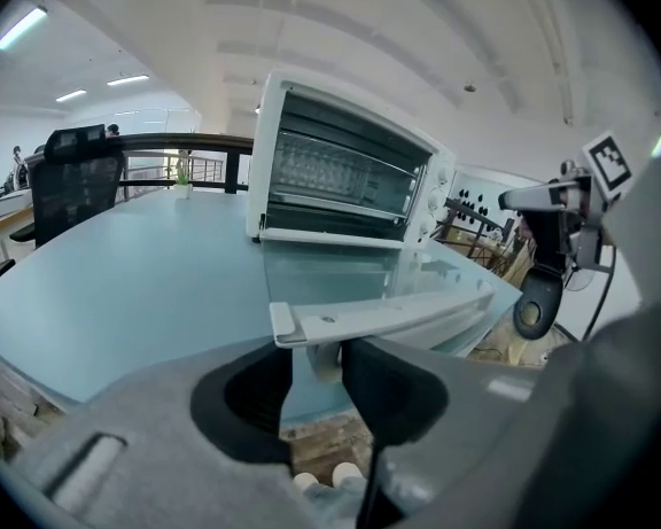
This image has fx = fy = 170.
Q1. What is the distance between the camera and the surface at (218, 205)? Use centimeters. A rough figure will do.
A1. 44 centimeters.

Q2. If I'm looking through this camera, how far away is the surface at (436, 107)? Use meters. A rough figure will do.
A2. 2.90 meters.

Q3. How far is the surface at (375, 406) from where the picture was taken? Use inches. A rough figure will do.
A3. 3 inches.

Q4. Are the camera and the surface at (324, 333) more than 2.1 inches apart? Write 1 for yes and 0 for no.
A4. 1

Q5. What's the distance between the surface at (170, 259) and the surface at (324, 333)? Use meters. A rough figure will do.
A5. 0.23 meters.

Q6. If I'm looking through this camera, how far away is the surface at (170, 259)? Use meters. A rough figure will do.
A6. 0.18 meters.

